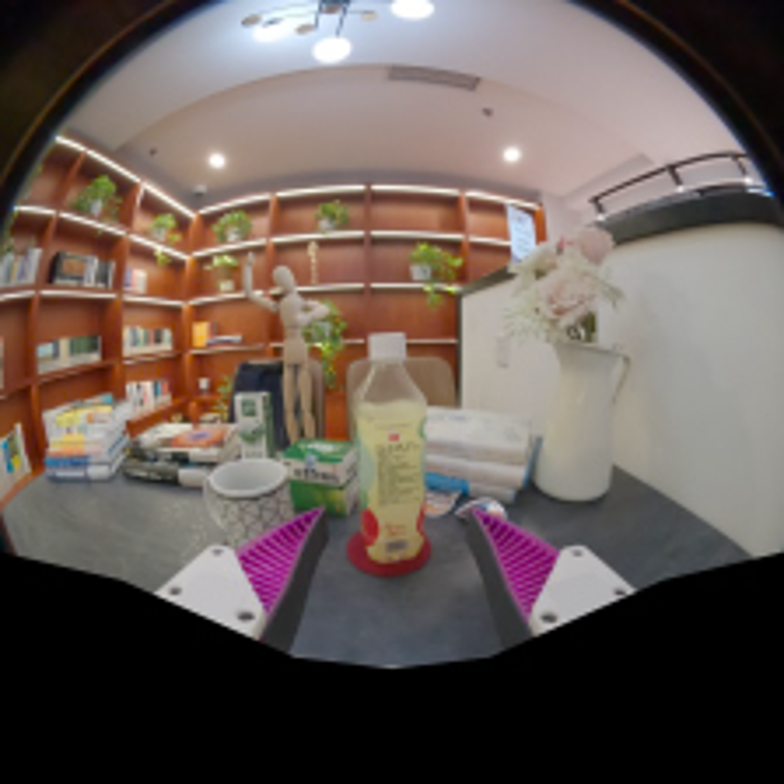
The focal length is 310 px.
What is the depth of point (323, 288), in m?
2.264
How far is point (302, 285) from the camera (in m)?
2.357
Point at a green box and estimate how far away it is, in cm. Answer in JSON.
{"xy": [306, 495], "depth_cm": 36.3}
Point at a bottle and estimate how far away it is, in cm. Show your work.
Position in the image: (390, 411)
Edge pixels: (358, 455), (421, 455)
Apparent size = 421 − 358 = 63 px
Real size ≈ 4.8 cm
Depth = focal length × real size ÷ apparent size = 310 × 4.8 ÷ 63 = 23.6 cm
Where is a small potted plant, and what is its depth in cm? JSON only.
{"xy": [232, 225], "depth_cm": 201.9}
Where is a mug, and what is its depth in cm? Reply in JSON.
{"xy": [246, 498], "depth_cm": 22.5}
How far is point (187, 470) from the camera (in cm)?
39.2
